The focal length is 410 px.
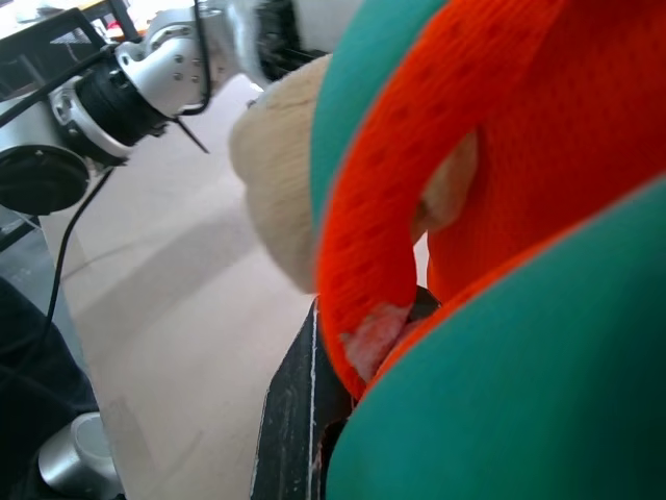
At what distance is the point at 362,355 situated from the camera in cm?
6.3

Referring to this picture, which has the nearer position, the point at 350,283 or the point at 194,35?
the point at 350,283

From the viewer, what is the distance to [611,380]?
0.057 metres

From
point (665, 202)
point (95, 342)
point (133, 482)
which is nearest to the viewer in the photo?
point (665, 202)

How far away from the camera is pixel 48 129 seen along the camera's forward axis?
0.937 feet

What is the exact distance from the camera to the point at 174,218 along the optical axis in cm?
42.3

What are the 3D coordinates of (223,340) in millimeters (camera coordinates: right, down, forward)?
(-78, 68, 306)

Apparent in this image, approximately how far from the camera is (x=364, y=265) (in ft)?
0.198

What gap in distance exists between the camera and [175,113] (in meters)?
0.311

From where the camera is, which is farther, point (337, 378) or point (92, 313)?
point (92, 313)

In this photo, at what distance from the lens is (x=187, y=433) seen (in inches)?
10.51

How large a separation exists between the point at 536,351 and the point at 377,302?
23 millimetres

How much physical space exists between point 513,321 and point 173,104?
1.007ft

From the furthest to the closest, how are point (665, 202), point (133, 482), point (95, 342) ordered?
point (95, 342) → point (133, 482) → point (665, 202)

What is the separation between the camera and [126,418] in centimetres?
28.9

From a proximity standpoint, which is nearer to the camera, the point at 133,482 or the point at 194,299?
the point at 133,482

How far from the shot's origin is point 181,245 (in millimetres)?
391

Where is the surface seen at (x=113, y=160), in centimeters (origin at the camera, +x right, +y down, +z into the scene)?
(-16.5, -6.8, 31.5)

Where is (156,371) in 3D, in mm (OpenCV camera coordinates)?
(-128, 91, 305)

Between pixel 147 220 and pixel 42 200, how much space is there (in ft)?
0.445

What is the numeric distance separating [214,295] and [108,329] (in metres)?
0.096

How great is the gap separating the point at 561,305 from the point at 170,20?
0.978 ft

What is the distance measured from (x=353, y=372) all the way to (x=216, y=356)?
0.258m
